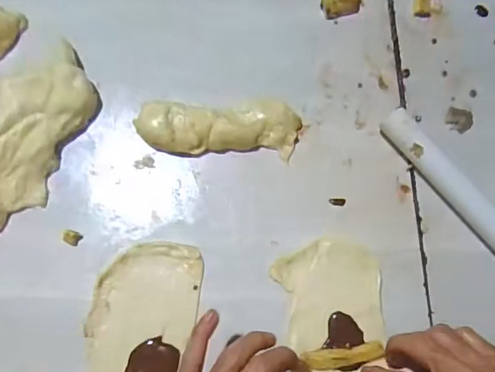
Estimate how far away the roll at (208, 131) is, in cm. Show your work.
Endpoints: (133, 123), (302, 129)
Physical size ≈ 14.7 cm
Size in the image = √((302 - 133)² + (129 - 123)²) = 169 px
Focal length ≈ 450 px
Depth = focal length · physical size / size in the image = 450 · 14.7 / 169 = 39.1 cm
